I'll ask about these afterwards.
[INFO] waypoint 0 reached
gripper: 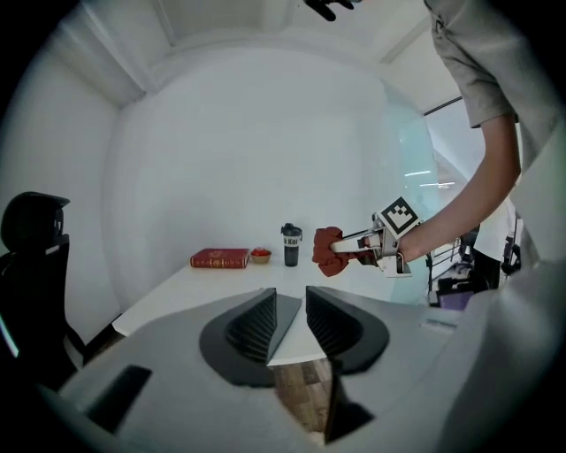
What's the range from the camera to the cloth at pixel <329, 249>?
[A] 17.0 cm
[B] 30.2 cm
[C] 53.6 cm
[B]
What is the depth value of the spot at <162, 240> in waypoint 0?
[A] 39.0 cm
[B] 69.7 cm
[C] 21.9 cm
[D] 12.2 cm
[B]
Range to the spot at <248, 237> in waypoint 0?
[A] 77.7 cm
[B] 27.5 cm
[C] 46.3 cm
[A]
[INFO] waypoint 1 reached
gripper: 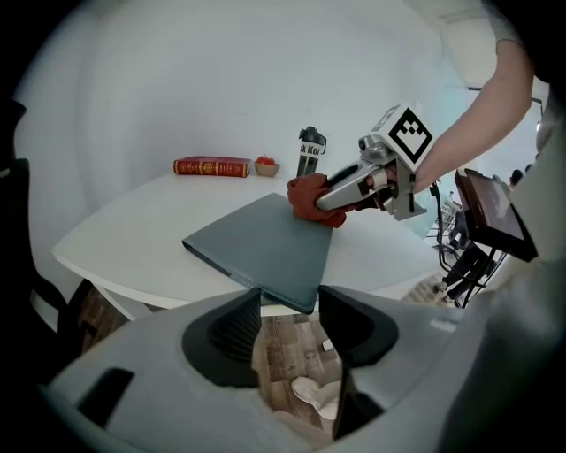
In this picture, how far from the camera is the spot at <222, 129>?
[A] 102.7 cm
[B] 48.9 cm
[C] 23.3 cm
[B]
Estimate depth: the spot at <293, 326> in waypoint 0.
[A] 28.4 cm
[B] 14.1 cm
[A]
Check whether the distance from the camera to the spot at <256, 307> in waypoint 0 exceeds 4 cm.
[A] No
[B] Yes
[B]
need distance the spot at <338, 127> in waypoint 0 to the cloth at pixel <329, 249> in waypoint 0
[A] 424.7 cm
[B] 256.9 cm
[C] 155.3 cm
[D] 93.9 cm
[D]
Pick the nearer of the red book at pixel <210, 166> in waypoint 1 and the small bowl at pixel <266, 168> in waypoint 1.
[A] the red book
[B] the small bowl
[A]
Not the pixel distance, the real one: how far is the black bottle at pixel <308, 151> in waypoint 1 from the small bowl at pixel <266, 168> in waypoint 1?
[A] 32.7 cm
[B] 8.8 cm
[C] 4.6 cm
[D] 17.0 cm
[D]
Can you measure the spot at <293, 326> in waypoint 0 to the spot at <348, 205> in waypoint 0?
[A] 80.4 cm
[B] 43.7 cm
[A]
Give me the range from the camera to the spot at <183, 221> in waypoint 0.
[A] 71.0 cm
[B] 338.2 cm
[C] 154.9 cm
[A]
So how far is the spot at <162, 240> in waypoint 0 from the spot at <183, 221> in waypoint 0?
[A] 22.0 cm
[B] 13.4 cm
[A]
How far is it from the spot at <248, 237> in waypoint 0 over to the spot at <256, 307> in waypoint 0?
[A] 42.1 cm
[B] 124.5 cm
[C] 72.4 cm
[C]
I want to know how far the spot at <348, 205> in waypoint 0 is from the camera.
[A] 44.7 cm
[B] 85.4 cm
[B]
